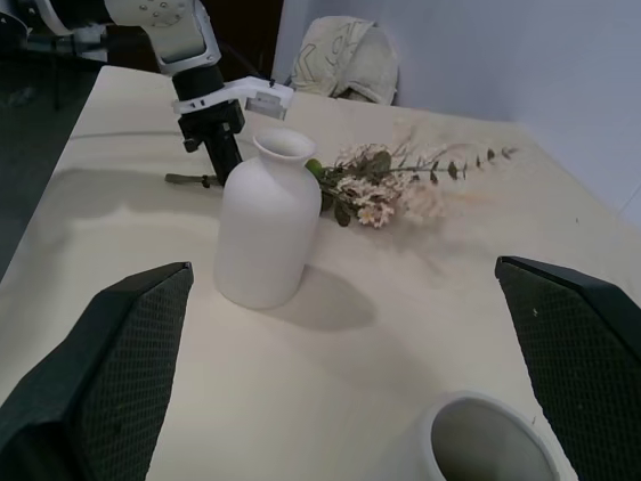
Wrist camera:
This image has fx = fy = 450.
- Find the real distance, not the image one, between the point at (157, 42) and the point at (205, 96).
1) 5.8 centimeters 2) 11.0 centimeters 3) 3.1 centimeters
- 1)
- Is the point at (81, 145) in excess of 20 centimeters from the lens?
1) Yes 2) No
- 1)
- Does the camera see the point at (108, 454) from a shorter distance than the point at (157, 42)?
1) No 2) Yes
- 2)
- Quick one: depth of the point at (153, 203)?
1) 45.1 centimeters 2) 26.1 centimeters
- 1)
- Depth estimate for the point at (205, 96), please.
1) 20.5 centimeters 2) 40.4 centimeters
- 2)
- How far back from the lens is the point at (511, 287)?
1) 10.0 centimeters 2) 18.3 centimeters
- 1)
